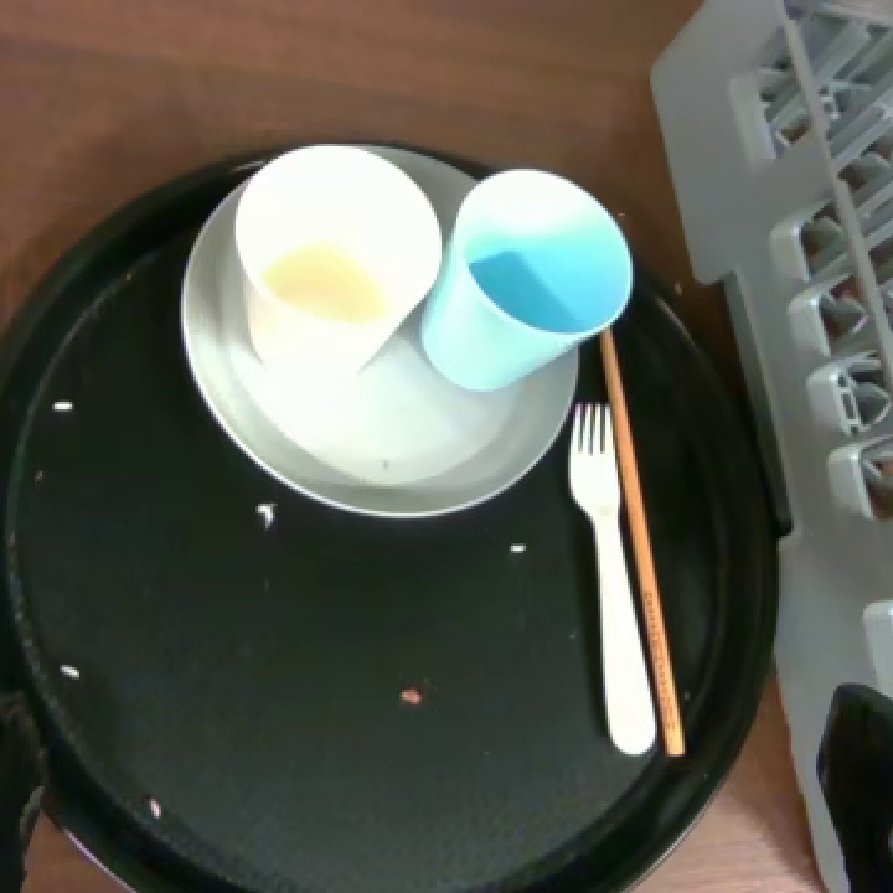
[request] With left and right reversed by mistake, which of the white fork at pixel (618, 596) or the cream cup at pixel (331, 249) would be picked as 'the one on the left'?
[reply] the white fork
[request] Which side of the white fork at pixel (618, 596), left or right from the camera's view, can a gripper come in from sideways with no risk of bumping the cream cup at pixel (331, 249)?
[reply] right
